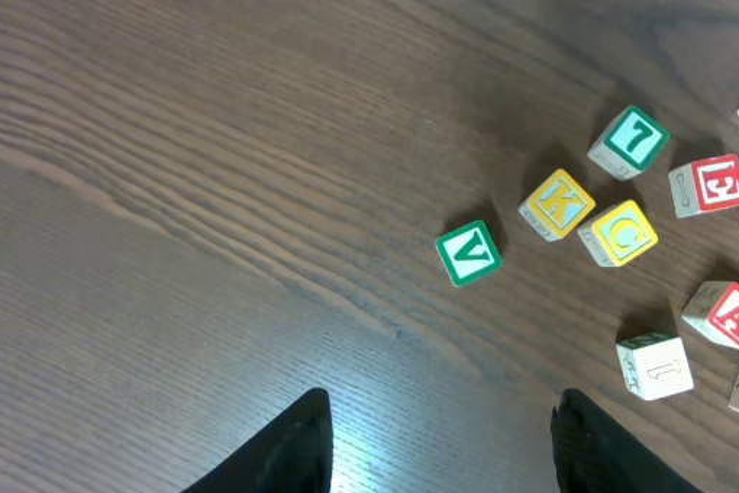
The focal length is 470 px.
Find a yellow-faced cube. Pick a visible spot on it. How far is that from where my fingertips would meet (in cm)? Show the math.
Where the fingertips would meet: pixel (435, 416), depth ≈ 9.5 cm
Yellow-faced cube: pixel (618, 235), depth ≈ 27.1 cm
Forward = object depth − fingertip depth = 27.1 − 9.5 = 17.6 cm
Right of the fingertips ≈ 10.4 cm
Down from the fingertips ≈ -4.2 cm
Straight-line distance = √(forward² + right² + down²) = √(17.6² + 10.4² + (-4.2)²) = 20.9 cm
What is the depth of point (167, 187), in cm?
30.2
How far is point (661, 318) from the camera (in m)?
0.30
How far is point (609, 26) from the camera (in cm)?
30.8
